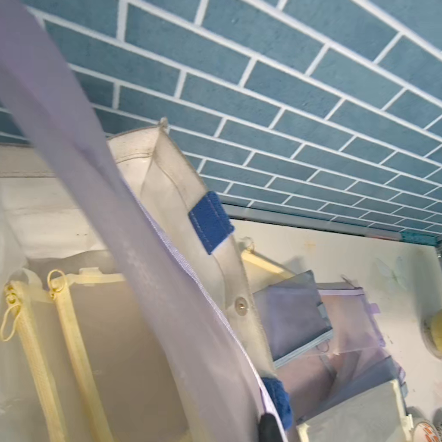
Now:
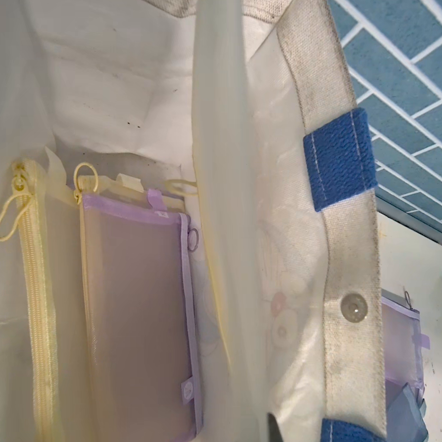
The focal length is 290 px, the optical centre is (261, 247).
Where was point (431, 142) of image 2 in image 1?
[314, 169]
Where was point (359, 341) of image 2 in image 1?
[249, 325]
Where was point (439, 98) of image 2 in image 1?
[301, 143]
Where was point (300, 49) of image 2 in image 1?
[169, 167]
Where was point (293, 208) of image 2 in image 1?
[196, 257]
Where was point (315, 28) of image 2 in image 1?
[173, 155]
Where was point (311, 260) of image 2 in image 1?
[213, 286]
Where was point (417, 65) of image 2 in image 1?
[274, 129]
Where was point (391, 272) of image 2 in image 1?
[329, 271]
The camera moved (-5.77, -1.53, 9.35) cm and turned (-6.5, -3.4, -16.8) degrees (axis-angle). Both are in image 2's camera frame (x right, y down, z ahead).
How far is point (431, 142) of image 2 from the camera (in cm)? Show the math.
Match in image 1: (314, 169)
Lens distortion: small, but non-square pixels can throw off triangulation
Depth by eye ≈ 35.7 cm
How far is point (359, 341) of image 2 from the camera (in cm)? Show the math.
Match in image 1: (249, 325)
Lens distortion: small, but non-square pixels can throw off triangulation
Depth by eye ≈ 14.2 cm
